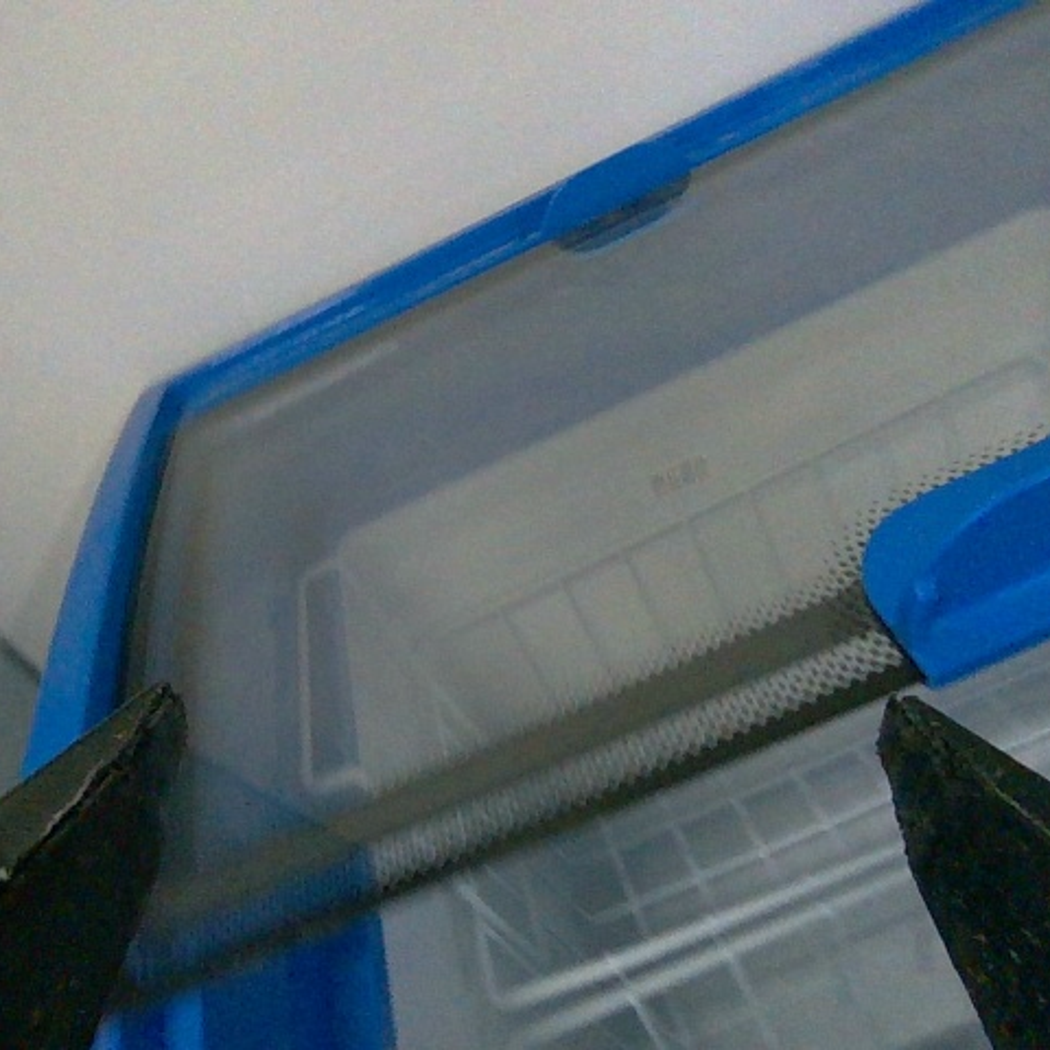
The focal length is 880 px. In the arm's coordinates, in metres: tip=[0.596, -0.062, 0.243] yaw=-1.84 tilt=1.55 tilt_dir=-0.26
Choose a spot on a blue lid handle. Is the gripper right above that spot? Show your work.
Blue lid handle: pixel (1022, 550)
Spot straight below the gripper: (723, 1032)
Error right in the picture ≈ 0.084 m
Error up in the picture ≈ 0.069 m
Picture right, in the arm's axes = (cos(yaw), sin(yaw)) = (cos(-1.84), sin(-1.84)) = (-0.266, -0.964)
Picture up, in the arm's axes = (-sin(yaw), cos(yaw)) = (0.964, -0.266)
Move = error right × picture right + error up × picture up = 0.084 × (-0.266, -0.964) + 0.069 × (0.964, -0.266) = (0.044, -0.099) m
New position = tip + move = (0.596, -0.062) + (0.044, -0.099) = (0.640, -0.161) m
Distance to move = √(0.044² + (-0.099)²) = 0.108 m
Lined up (within 0.02 m)? 0.108 ≥ 0.02, so no
